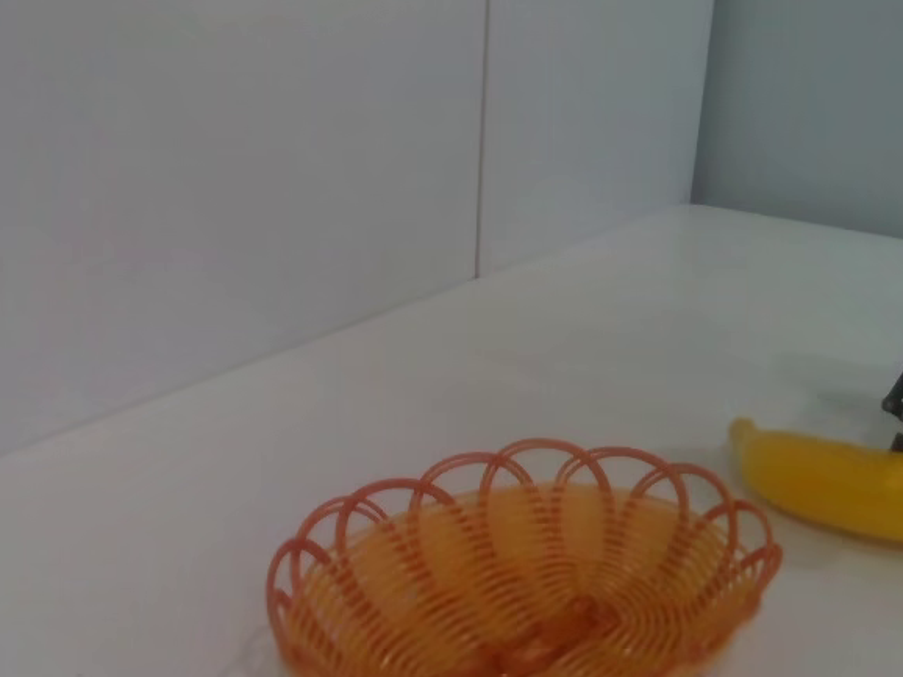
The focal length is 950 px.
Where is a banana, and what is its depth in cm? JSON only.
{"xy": [831, 479], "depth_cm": 39.5}
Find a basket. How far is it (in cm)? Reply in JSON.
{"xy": [527, 591], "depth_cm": 33.1}
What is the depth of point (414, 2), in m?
0.578
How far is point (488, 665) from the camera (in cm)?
30.6
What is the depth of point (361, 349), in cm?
58.5
